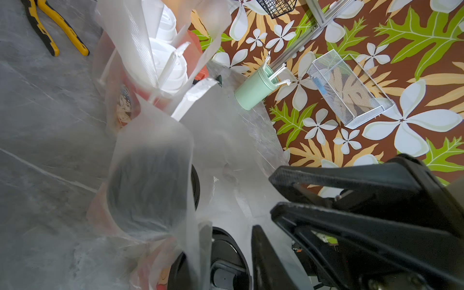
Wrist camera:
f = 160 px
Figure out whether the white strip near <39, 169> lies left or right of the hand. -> left
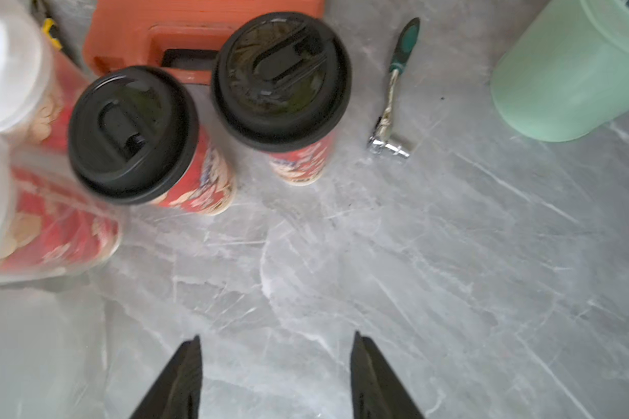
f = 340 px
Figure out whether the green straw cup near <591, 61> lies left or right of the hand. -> right
